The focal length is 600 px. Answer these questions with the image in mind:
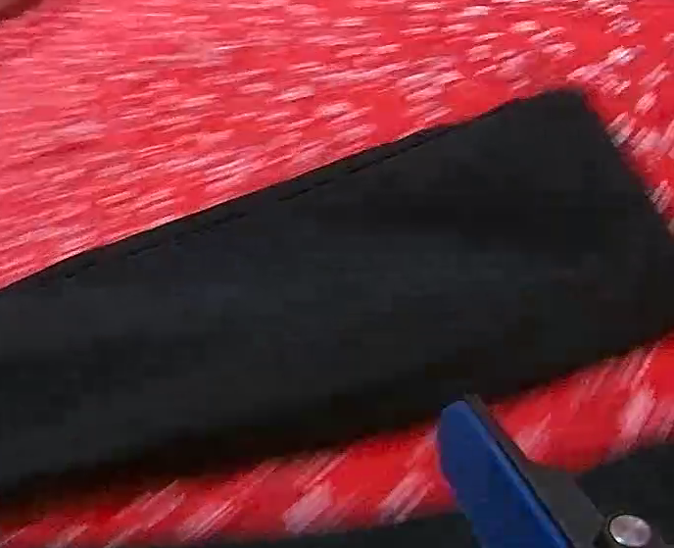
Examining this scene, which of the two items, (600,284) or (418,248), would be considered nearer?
(600,284)

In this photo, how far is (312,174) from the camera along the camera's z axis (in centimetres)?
31.1

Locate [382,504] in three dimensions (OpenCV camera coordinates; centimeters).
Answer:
(2.0, 8.4, 21.3)

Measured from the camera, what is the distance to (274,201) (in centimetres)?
31.1

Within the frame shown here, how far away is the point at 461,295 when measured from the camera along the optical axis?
0.792 ft

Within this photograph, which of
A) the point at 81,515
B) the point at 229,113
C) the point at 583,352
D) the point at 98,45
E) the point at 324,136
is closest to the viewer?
the point at 583,352

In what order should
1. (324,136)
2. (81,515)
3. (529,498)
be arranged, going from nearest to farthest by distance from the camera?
1. (529,498)
2. (81,515)
3. (324,136)

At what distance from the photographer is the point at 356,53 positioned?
37.8 centimetres

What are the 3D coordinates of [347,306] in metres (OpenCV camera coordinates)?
(0.005, 0.014, 0.255)

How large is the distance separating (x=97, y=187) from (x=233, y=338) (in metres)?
0.222

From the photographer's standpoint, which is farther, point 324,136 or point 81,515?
point 324,136

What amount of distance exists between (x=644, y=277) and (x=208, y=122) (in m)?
0.304

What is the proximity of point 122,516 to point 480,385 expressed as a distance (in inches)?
6.42

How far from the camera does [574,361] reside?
0.215m

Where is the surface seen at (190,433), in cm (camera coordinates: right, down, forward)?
(-6.0, 6.9, 24.8)

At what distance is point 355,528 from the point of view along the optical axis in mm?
208

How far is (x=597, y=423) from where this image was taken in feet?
0.658

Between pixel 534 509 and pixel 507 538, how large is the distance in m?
0.012

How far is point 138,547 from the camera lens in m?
0.230

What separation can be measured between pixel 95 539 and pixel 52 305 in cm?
14.5

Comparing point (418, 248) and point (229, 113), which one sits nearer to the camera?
point (418, 248)

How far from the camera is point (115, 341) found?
288mm

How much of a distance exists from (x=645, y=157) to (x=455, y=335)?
0.405ft
